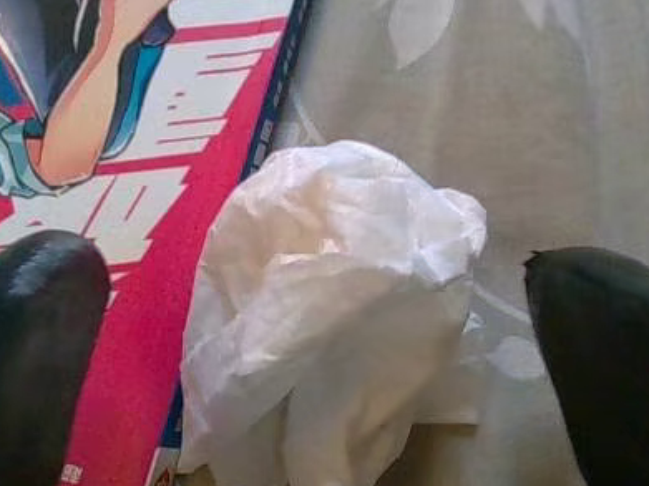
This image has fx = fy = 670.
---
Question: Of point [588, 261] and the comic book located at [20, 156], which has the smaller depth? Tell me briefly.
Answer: point [588, 261]

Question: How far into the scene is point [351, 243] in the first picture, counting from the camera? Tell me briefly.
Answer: Estimated at 4 inches.

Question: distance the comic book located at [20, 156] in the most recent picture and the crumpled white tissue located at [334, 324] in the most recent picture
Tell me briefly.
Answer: Around 3 inches.

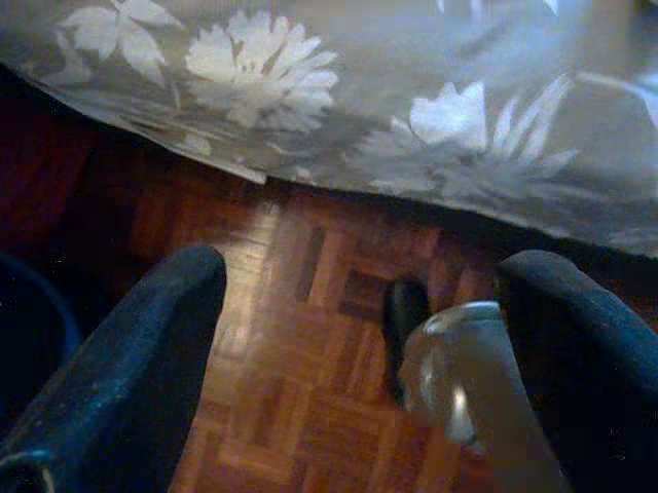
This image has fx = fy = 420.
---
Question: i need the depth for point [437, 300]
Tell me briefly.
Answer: 26 inches from the camera.

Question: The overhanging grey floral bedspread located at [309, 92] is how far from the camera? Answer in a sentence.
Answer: The depth is 11 inches.

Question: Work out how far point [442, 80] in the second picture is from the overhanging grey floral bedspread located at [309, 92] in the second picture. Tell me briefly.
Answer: Just about 3 inches.

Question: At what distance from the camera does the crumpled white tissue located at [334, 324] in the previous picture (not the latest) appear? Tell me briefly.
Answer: Roughly 4 inches from the viewpoint.

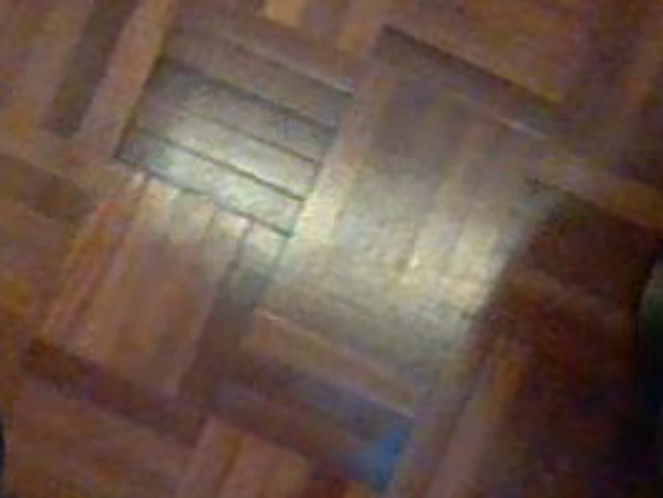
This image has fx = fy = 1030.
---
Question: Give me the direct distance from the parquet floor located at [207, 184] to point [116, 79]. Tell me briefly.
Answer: ~3 inches

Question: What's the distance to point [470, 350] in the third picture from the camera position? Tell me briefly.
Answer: About 25 inches from the camera.

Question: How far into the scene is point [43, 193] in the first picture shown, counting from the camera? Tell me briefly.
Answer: 5 inches from the camera.

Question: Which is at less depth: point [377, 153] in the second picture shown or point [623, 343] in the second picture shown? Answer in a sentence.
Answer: Point [623, 343] in the second picture shown is closest.

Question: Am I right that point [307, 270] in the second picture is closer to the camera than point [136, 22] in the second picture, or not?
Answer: No.

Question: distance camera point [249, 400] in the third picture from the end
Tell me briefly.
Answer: 4 inches from the camera.

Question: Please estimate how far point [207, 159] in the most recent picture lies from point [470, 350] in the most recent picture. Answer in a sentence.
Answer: It's about 8 inches.

